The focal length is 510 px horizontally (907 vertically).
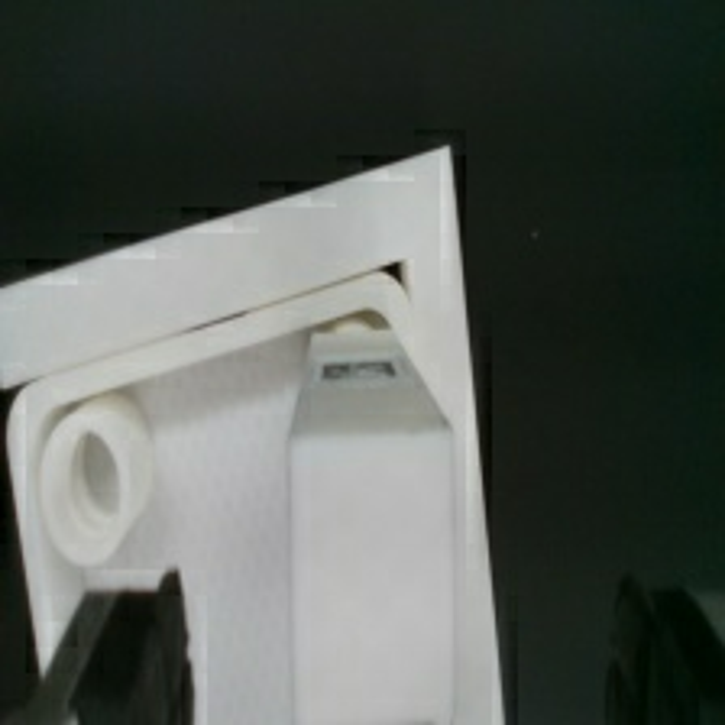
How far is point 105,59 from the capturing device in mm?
209

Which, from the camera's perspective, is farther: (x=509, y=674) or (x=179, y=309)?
(x=509, y=674)

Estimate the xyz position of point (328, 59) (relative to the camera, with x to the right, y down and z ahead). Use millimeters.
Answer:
(-16, -70, 214)

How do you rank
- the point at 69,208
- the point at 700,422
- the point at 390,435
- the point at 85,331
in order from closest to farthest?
the point at 390,435, the point at 85,331, the point at 69,208, the point at 700,422

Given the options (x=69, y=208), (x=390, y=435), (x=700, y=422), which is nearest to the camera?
(x=390, y=435)

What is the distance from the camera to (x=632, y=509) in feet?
0.769

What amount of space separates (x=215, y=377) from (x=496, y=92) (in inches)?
5.43

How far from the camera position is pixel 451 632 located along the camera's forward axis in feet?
0.313

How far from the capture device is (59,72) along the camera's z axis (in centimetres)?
20.9

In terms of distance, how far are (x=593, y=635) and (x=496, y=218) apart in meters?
0.118

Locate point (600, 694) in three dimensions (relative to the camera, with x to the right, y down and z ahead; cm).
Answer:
(10.8, 8.9, 23.9)

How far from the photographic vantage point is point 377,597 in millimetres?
94

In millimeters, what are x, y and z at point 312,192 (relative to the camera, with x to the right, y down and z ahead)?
(-21, -34, 190)

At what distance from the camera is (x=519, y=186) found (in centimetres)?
22.2

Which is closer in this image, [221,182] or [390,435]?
[390,435]

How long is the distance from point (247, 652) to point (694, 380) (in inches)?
8.33

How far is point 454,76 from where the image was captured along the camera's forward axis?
0.217 meters

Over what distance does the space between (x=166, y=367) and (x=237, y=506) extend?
0.049m

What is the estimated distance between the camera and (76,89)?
21.0 centimetres

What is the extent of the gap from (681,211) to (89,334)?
0.246 m

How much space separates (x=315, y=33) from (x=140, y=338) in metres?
0.098

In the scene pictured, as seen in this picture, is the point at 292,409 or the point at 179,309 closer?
the point at 179,309

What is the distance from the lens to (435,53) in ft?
0.710
